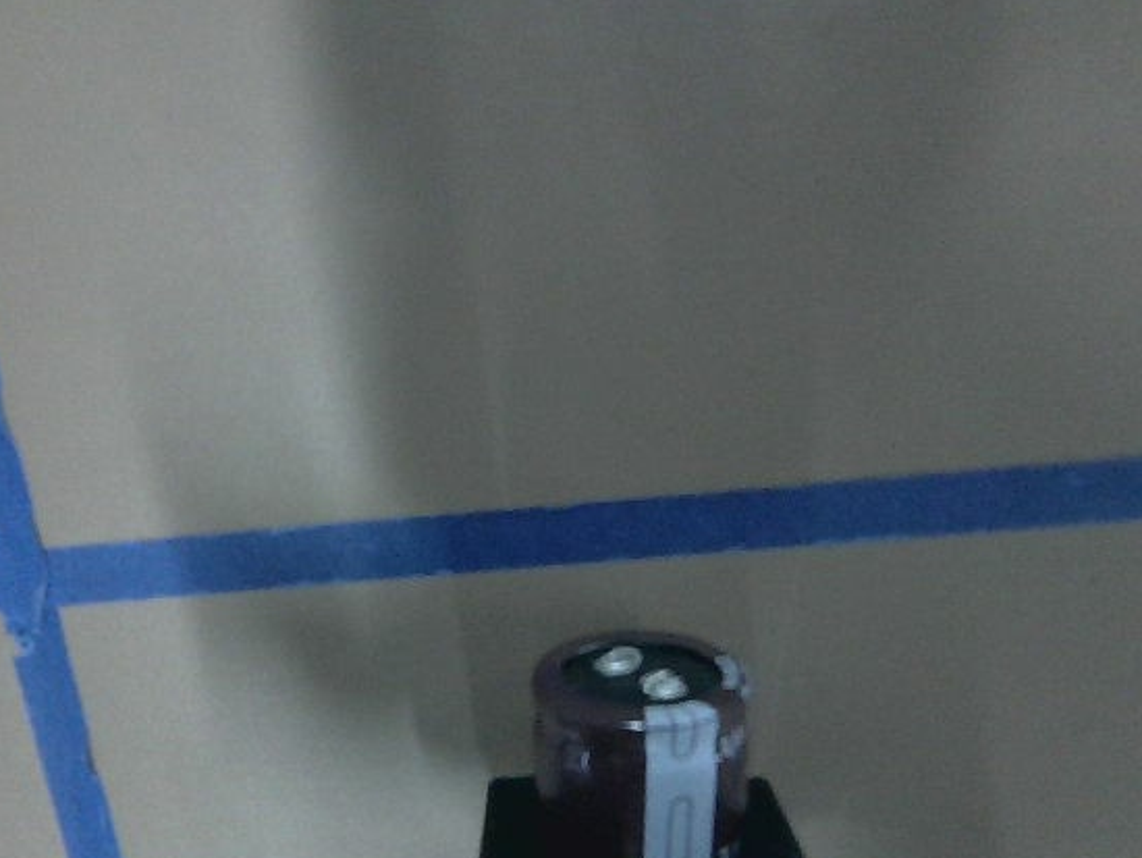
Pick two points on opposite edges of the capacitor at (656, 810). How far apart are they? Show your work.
Real size ≈ 2.8 cm
Opposite edges: (542, 810), (744, 810)
Apparent size = 744 - 542 = 202 px
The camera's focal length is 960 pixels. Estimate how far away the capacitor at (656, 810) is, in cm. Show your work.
Distance from the camera = focal length · real size / apparent size = 960 · 2.8 / 202 = 13.3 cm
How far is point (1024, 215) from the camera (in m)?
0.134
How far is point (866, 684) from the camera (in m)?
0.153
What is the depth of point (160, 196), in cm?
14.1
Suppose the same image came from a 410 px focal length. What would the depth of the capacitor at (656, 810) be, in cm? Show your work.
Distance from the camera = focal length · real size / apparent size = 410 · 2.8 / 202 = 5.7 cm
